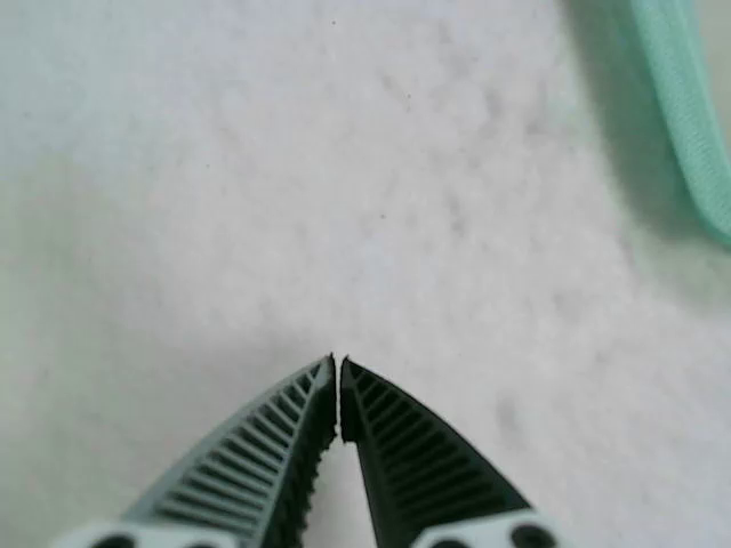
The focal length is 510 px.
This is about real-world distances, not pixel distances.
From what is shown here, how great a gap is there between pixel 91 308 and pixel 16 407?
1.64 inches

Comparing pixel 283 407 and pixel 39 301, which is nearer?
pixel 283 407

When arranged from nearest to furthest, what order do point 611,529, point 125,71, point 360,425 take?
point 360,425 < point 611,529 < point 125,71

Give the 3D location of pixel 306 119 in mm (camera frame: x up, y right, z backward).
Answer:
(57, -22, -187)

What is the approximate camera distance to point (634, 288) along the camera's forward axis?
0.549ft

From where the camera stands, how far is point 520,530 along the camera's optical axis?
0.074 m

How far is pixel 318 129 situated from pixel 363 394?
10.7 cm

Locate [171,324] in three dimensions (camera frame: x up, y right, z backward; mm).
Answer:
(-17, -67, -177)

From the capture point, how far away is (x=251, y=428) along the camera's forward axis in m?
0.098

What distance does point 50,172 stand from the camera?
0.192 m

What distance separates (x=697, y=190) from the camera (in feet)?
0.546

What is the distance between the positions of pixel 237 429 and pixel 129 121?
143 millimetres

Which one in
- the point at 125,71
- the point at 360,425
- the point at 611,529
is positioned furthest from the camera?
the point at 125,71

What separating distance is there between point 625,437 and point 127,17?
0.233 m

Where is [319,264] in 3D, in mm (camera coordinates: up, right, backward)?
(4, -16, -177)

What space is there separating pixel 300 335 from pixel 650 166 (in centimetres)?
13.2

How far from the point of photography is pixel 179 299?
17.9 cm

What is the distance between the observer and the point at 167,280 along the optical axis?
181mm

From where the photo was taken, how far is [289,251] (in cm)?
17.9

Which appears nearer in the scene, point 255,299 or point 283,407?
point 283,407

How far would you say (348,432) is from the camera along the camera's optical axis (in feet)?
0.384

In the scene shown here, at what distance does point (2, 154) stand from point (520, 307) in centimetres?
19.8
